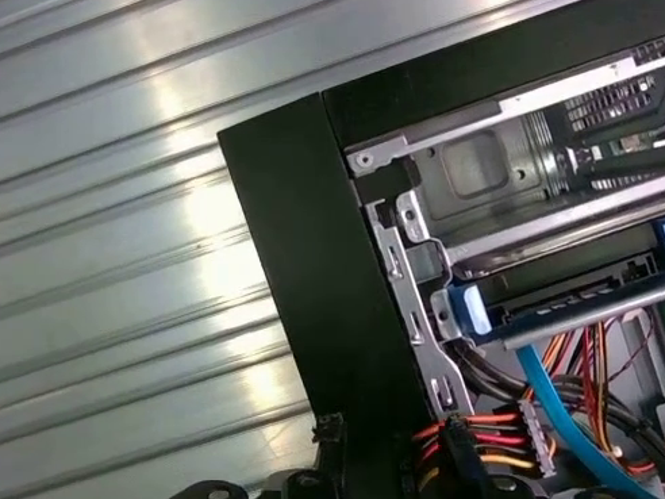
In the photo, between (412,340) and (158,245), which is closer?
(412,340)

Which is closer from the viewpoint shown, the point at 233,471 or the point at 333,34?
the point at 333,34

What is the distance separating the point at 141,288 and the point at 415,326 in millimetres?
237

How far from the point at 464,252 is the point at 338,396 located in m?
0.065

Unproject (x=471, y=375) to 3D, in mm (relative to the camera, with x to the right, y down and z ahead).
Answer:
(71, 64, 276)

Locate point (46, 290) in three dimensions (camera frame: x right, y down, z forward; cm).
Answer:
(-19.2, 2.7, 35.9)

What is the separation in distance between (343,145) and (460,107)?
0.038m

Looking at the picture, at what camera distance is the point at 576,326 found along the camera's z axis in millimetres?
194

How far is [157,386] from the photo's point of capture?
359 mm

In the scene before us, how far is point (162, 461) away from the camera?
36.2 centimetres

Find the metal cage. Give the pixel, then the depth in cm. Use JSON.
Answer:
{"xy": [560, 291], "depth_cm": 18.7}

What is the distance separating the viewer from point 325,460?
13.3 cm

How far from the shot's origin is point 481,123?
17.1 cm

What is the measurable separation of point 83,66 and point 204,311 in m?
0.180

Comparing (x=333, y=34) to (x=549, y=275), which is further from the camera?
(x=333, y=34)

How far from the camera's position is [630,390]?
33.8cm

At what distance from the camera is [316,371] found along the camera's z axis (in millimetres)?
175

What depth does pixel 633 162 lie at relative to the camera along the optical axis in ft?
0.843
